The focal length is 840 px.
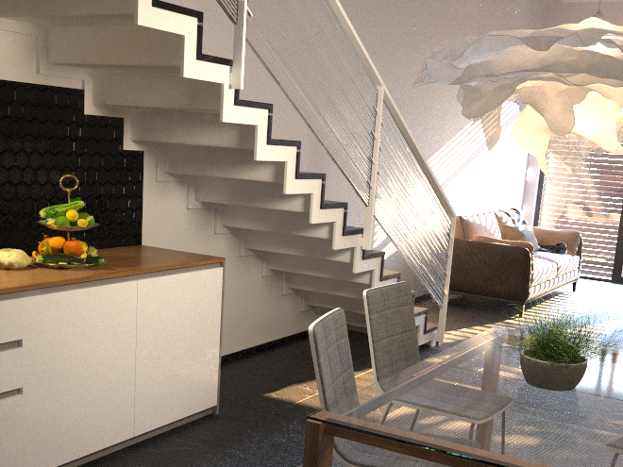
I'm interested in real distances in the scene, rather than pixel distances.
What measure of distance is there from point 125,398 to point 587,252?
8604mm

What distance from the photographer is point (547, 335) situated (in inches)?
120

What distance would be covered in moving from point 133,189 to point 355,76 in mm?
1405

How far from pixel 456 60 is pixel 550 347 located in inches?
42.2

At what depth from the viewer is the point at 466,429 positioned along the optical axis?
2.46 meters

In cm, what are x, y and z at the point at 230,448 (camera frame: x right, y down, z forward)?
(-40, 108, 410)

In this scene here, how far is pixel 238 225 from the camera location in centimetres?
541

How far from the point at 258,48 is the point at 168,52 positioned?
464mm

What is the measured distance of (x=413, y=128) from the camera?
8.00 meters

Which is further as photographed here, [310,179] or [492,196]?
[492,196]

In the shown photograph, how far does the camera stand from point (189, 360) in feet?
14.2

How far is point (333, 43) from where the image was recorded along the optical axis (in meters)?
4.62

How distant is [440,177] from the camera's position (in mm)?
8726

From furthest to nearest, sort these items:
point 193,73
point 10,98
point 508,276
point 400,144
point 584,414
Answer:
point 508,276
point 400,144
point 10,98
point 193,73
point 584,414

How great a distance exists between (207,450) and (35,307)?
1.18 m

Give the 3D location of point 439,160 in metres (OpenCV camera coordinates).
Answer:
(1.30, -0.73, 8.65)

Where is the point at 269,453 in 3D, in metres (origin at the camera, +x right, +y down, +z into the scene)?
(-0.21, 1.09, 4.07)

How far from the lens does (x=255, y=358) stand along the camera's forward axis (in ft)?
19.4

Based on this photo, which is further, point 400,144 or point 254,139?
point 400,144

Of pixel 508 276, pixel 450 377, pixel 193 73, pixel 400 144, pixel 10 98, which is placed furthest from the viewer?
pixel 508 276

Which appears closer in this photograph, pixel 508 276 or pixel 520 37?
pixel 520 37

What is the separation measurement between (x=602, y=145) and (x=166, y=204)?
2862 millimetres

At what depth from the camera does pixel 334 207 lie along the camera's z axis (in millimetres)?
4922
